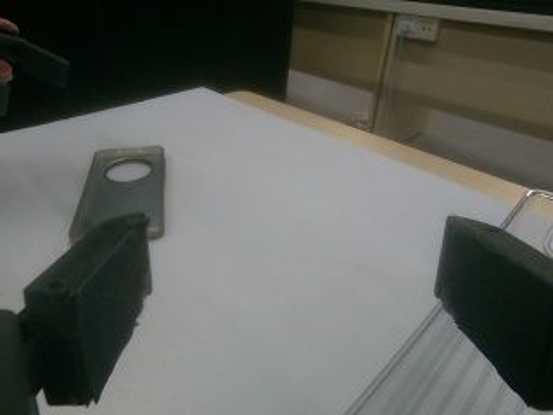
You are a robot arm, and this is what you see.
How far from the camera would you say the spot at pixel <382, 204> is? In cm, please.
About 38.1 cm.

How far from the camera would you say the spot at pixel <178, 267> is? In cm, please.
About 29.3 cm.

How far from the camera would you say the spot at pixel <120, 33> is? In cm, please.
About 106.2 cm.

